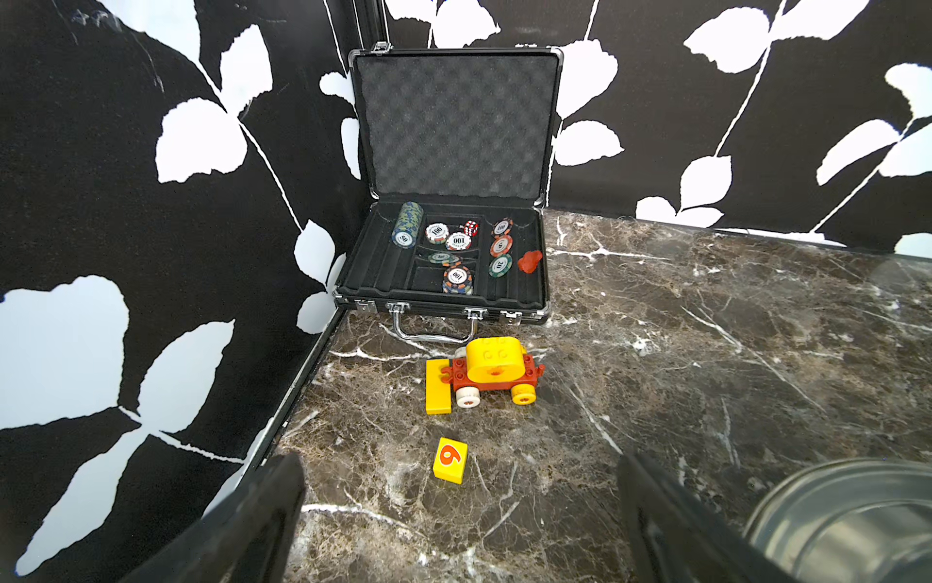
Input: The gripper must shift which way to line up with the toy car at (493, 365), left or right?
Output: right
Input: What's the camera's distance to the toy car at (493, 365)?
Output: 33.9 centimeters
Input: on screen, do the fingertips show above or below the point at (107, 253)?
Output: below
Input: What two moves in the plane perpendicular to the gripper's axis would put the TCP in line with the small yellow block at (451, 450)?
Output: 0.6 centimeters to the left, 19.5 centimeters down
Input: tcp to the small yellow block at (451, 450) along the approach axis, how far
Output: 15.5 centimeters
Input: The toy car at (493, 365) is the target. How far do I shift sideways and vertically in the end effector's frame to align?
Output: 3.7 centimeters to the right, 13.7 centimeters down
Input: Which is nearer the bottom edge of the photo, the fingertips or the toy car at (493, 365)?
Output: the fingertips
